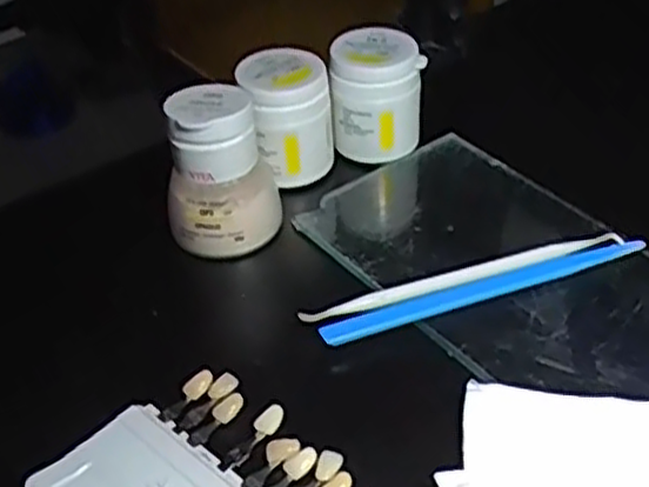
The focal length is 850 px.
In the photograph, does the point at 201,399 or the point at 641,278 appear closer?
the point at 201,399

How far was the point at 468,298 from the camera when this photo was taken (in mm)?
336

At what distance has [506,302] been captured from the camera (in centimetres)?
33.2

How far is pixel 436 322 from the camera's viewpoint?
1.079ft

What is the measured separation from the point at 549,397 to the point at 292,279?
14.4cm

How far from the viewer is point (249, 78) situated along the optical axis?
38.0 centimetres

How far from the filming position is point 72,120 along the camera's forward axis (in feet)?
2.590

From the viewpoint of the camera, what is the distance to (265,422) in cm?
29.4

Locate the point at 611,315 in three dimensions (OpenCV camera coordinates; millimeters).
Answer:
(111, 28, 328)

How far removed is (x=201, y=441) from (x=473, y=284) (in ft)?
0.403

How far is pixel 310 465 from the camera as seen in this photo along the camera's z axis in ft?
0.925

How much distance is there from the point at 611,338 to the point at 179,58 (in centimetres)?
47.5

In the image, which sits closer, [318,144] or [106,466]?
[106,466]

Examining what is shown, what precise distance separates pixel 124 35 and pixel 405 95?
482 mm

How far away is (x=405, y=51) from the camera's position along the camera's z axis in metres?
0.389

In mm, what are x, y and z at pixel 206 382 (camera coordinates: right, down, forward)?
(-43, 51, 309)

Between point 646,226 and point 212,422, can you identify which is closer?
point 212,422

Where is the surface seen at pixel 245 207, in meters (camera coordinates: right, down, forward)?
(-0.033, -0.015, 0.354)

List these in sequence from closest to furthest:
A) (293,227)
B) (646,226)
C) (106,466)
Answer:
1. (106,466)
2. (293,227)
3. (646,226)

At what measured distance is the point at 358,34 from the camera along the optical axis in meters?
0.398

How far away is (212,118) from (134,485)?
139 mm

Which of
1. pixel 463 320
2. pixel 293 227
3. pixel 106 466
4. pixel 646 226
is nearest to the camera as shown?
pixel 106 466

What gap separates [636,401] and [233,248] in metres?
0.172
